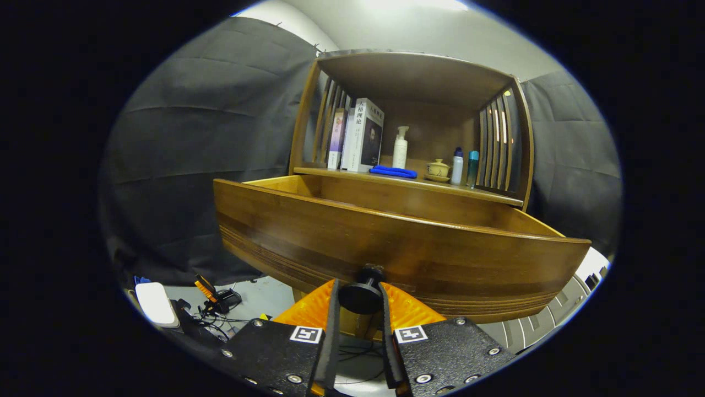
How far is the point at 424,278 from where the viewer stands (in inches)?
5.50

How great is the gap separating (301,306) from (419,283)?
4.08 inches

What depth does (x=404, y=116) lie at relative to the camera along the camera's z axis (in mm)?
622

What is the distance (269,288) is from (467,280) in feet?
3.737

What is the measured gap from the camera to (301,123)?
38.1cm

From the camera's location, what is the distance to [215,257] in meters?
0.755

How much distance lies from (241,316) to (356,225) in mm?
965

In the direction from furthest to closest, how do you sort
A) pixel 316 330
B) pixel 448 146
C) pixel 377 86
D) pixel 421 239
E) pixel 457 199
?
pixel 448 146
pixel 377 86
pixel 457 199
pixel 421 239
pixel 316 330

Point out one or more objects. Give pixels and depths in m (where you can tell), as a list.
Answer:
- saucer [437,178]
- blue cloth [393,172]
- white pump bottle [400,147]: 0.559 m
- drawer [396,242]: 0.138 m
- wooden cabinet [413,71]
- white box [157,304]

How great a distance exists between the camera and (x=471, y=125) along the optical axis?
0.541 metres

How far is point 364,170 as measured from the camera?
0.550 metres

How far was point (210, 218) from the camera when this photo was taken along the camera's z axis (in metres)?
0.709

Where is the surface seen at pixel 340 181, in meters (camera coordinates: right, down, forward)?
(-0.047, -0.075, 0.471)

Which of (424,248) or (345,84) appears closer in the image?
(424,248)

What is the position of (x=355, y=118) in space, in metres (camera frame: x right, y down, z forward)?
(-0.007, -0.299, 0.484)

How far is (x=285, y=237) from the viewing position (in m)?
0.176

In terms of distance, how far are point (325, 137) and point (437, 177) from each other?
379 mm

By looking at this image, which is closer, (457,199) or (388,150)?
(457,199)
